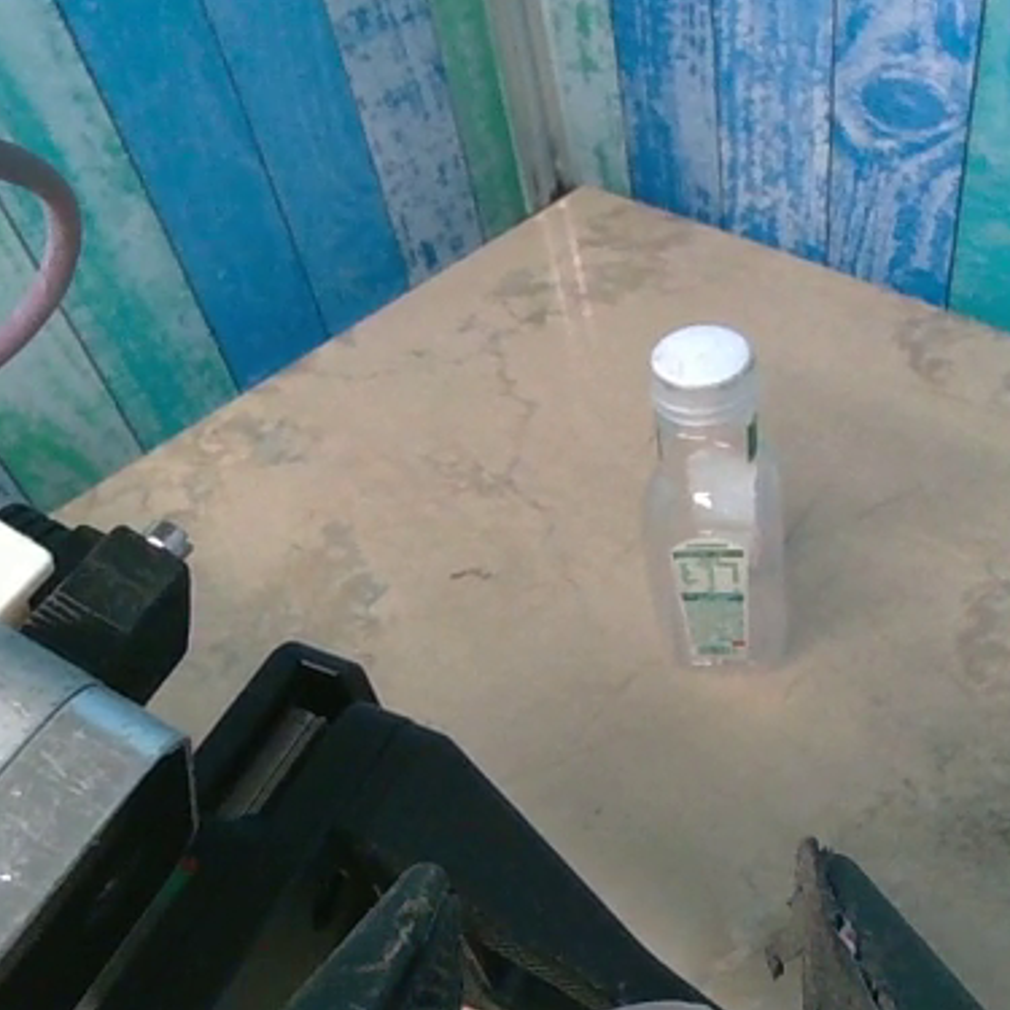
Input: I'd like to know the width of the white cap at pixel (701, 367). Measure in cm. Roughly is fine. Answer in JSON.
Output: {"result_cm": 4}
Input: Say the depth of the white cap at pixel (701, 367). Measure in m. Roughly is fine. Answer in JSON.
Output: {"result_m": 0.39}
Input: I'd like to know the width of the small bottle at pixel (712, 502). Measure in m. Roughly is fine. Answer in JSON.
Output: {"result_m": 0.05}
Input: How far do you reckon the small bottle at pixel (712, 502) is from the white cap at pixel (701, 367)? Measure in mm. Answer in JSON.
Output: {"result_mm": 58}
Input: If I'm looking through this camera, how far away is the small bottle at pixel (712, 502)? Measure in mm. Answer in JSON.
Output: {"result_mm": 421}
